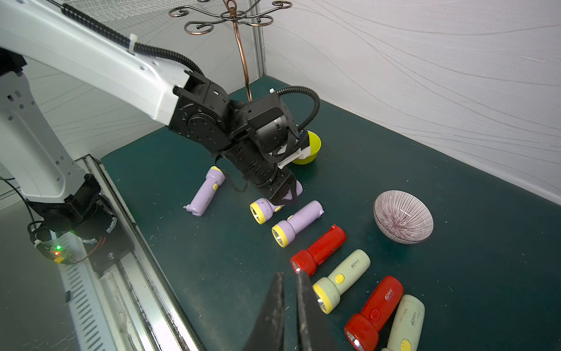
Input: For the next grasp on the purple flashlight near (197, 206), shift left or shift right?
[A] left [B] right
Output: [A] left
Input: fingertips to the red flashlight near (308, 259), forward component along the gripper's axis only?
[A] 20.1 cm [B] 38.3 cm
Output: [A] 20.1 cm
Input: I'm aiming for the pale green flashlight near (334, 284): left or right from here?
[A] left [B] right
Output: [B] right
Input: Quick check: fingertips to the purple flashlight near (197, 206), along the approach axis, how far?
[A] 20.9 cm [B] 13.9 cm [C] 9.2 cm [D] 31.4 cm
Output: [D] 31.4 cm
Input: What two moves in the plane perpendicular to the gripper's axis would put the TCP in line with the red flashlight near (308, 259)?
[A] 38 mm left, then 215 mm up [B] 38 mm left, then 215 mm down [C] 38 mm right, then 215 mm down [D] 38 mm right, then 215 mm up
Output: [C] 38 mm right, then 215 mm down
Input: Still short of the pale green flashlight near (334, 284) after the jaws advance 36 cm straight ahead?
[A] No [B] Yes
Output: [A] No
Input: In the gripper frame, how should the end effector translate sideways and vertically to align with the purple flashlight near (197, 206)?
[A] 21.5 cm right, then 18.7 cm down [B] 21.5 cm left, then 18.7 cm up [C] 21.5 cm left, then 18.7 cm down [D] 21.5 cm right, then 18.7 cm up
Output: [C] 21.5 cm left, then 18.7 cm down
